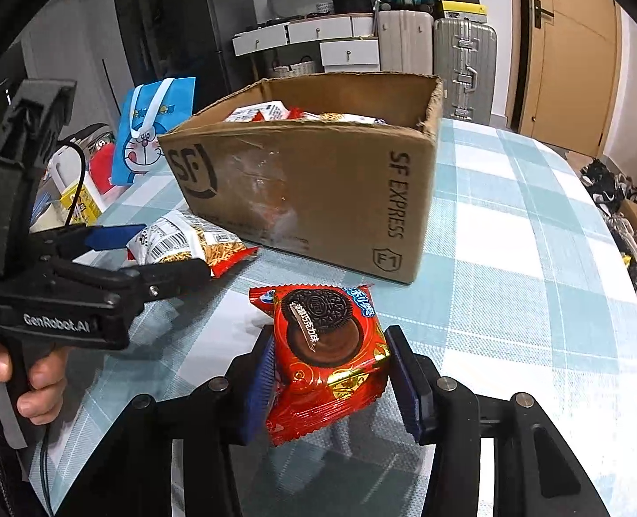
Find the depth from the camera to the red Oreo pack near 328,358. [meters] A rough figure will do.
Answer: Approx. 0.10 meters.
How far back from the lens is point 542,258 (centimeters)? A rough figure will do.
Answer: Approx. 18 centimeters.
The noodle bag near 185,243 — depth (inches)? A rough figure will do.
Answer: Approx. 7 inches.
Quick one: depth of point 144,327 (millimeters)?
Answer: Approx. 186 millimeters.
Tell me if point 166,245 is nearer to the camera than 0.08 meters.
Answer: No.
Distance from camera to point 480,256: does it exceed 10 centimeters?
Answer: Yes.
